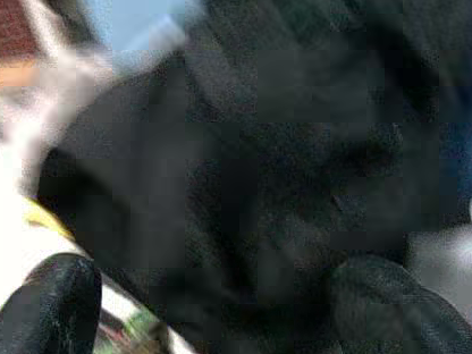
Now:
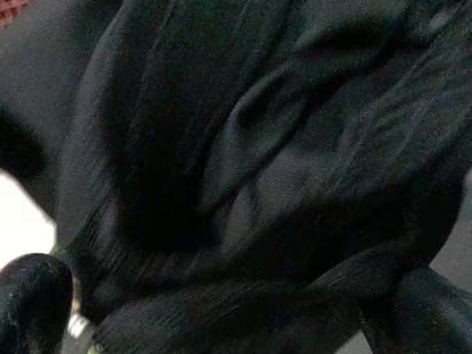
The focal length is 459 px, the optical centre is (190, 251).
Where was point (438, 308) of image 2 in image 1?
on the gripper
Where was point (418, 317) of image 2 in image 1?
on the gripper
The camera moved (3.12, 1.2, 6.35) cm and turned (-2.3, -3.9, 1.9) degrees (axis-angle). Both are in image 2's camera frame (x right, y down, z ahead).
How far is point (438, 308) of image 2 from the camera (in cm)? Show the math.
Same point in image 1: it moves with the camera, so can't triangulate
Depth ~ 7.4 cm
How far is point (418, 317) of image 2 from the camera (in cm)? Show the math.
Same point in image 1: it moves with the camera, so can't triangulate
Depth ~ 7.9 cm
